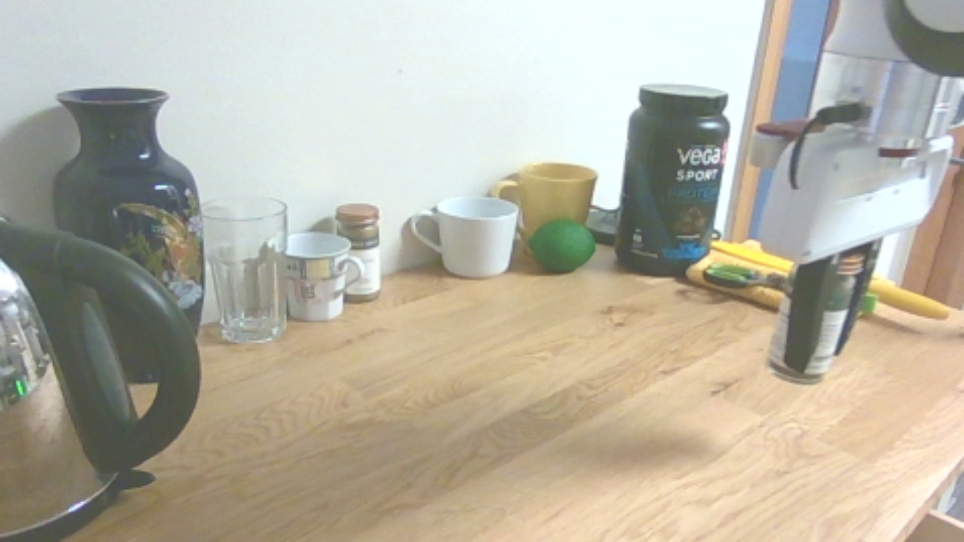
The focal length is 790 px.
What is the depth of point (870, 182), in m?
0.542
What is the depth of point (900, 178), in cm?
56.5
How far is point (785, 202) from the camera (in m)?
0.503
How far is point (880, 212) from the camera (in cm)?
56.3
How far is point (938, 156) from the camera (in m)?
0.588
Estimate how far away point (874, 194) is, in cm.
54.7
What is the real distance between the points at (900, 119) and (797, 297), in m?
0.140
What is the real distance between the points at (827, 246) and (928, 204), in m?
0.130
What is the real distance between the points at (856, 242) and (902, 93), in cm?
13.0
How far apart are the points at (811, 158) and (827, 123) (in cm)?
3.5
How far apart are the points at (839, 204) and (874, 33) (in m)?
0.107
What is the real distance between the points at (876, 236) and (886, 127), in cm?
10.9
